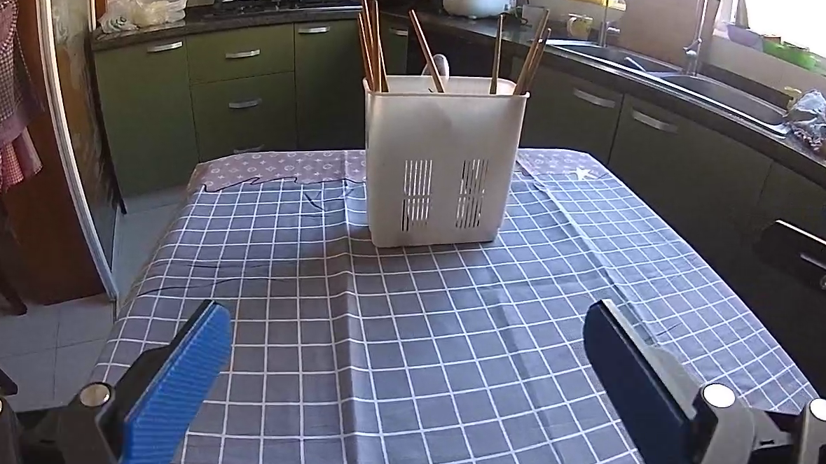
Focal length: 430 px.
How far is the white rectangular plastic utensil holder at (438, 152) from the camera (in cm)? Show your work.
Actual size ~ 13.8 cm
Edge pixels: (366, 161), (514, 158)
Apparent size = sqrt((514 - 366)**2 + (161 - 158)**2) = 148 px
Depth = focal length * actual size / apparent size = 430 * 13.8 / 148 = 40.1 cm
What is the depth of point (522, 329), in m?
0.333
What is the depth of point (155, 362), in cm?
7.7
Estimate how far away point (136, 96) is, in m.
1.495
